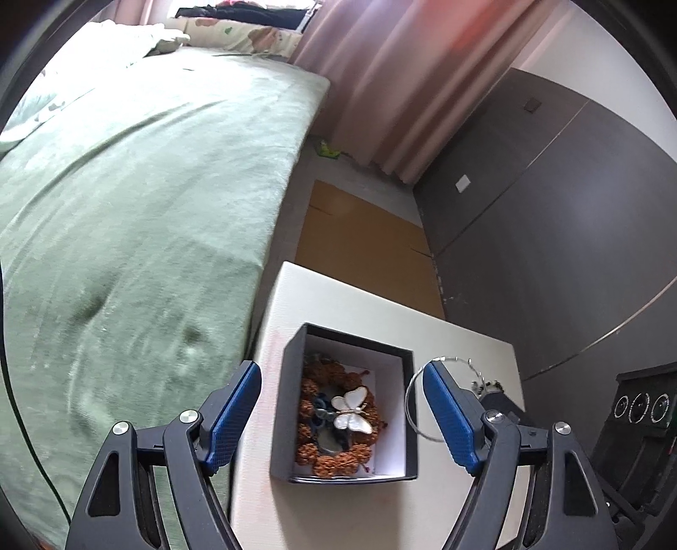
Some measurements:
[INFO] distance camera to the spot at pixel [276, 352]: 23 centimeters
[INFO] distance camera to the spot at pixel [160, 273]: 21 centimeters
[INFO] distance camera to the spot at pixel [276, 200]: 35 centimeters
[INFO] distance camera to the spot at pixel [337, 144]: 136 centimeters
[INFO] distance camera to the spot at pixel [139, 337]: 17 centimeters
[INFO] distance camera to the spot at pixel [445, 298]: 111 centimeters
